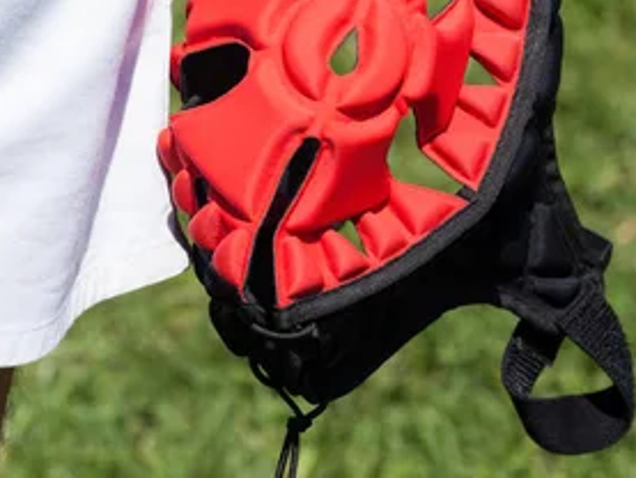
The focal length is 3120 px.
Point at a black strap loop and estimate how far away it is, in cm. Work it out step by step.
Position in the image: (572, 410)
Endpoints: (568, 453), (588, 281)
Apparent size = √((588 - 568)² + (453 - 281)²) = 173 px
Actual size ≈ 6.8 cm
Distance = focal length · actual size / apparent size = 3120 · 6.8 / 173 = 122.6 cm
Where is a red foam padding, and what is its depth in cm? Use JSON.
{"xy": [354, 97], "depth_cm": 113.5}
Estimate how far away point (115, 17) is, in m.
1.100
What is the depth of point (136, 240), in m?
1.172
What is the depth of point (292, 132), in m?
1.139
